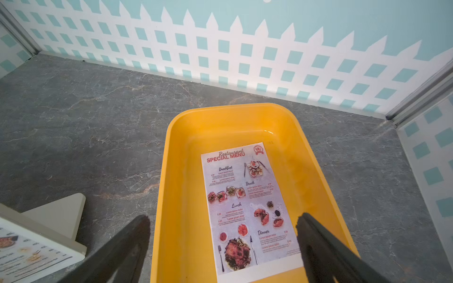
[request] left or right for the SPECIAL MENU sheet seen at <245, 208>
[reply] To bring the tool in line with the SPECIAL MENU sheet seen at <245, 208>, nudge it right.
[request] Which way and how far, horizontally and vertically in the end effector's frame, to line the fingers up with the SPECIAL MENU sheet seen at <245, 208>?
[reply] In the gripper's own frame, pointing the fingers straight at the SPECIAL MENU sheet seen at <245, 208> calls for a shift of 3.9 centimetres to the right and 14.9 centimetres down.
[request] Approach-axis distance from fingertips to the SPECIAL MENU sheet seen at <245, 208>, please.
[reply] Only counting the approach direction, the SPECIAL MENU sheet seen at <245, 208> is forward of the fingertip plane by 14.2 centimetres.
